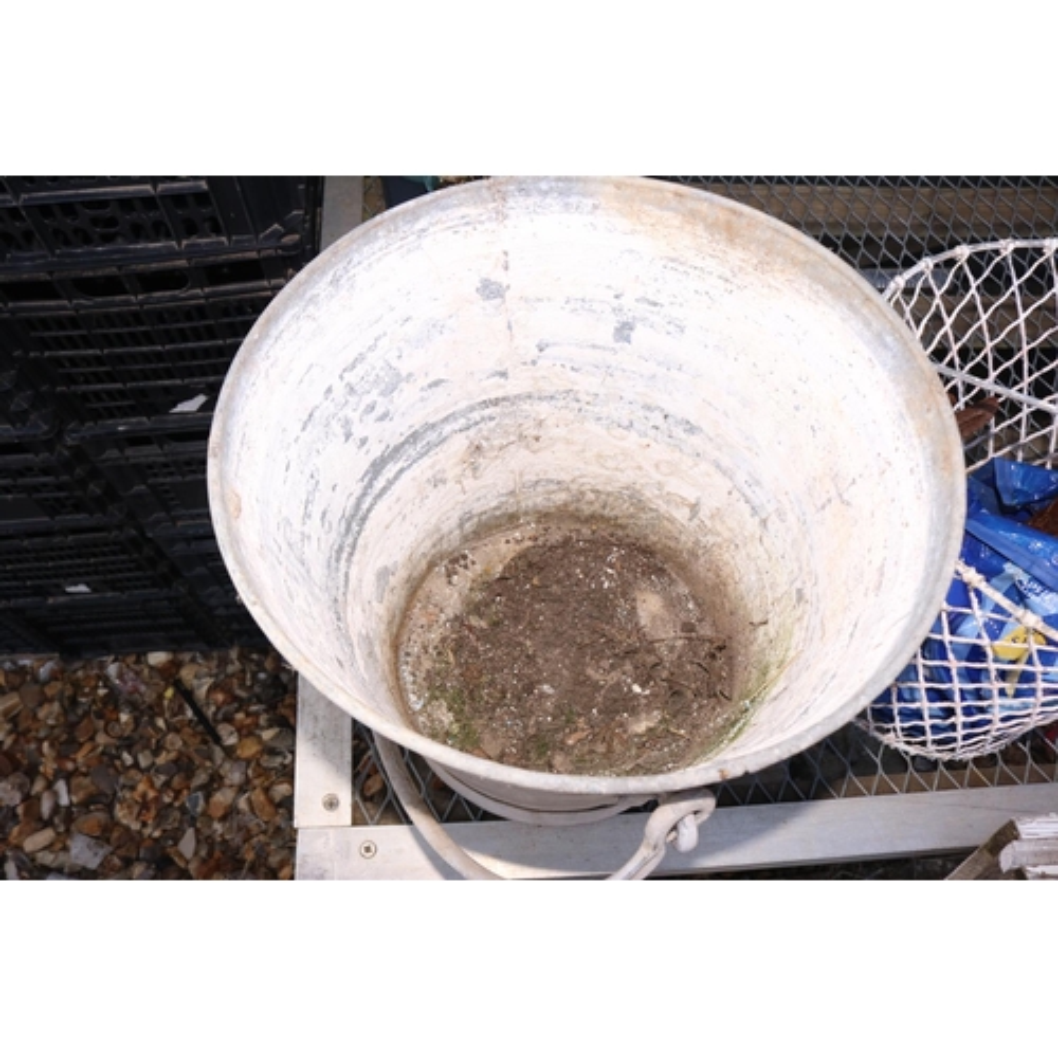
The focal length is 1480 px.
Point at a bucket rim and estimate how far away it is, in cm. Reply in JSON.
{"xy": [525, 773], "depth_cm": 53.2}
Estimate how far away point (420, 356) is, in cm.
67.3
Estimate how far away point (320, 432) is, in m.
0.640
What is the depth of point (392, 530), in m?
0.712
